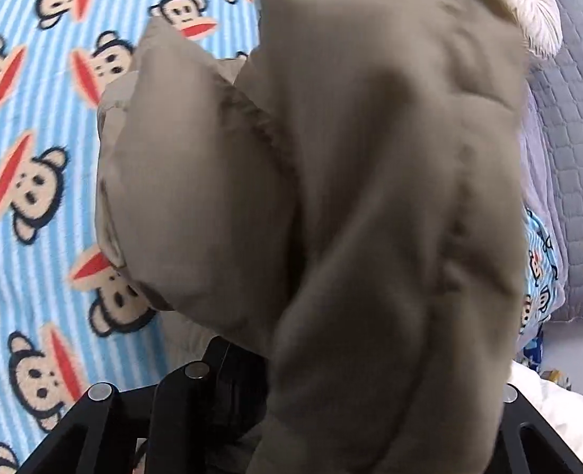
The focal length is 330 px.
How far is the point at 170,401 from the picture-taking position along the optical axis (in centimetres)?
6.6

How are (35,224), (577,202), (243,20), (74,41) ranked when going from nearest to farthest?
(35,224), (74,41), (243,20), (577,202)

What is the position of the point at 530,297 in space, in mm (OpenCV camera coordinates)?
(498, 132, 544)

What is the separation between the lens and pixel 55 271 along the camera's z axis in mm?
206

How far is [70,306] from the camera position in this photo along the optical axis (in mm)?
209

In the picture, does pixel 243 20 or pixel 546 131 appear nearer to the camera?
pixel 243 20

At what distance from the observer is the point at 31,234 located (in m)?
0.199

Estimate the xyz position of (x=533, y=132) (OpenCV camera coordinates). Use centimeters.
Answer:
(68.5, -28.9, 70.4)

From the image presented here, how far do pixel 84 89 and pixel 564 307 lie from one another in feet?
4.152

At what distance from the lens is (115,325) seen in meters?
0.227

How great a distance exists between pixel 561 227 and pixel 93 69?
43.89 inches

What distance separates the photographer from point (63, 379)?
0.636 feet

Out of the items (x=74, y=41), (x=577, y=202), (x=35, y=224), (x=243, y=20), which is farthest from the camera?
(x=577, y=202)

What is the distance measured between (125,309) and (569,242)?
106.8cm

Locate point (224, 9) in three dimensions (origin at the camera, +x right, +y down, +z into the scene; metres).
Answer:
(-0.084, -0.276, 0.324)

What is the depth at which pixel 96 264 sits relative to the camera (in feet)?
0.744

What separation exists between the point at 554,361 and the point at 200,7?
1.506 m

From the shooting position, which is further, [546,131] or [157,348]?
[546,131]

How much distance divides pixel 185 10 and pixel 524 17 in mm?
699

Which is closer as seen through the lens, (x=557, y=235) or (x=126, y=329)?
(x=126, y=329)

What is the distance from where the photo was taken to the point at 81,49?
229mm

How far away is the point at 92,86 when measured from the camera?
236 mm

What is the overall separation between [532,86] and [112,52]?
3.747 ft
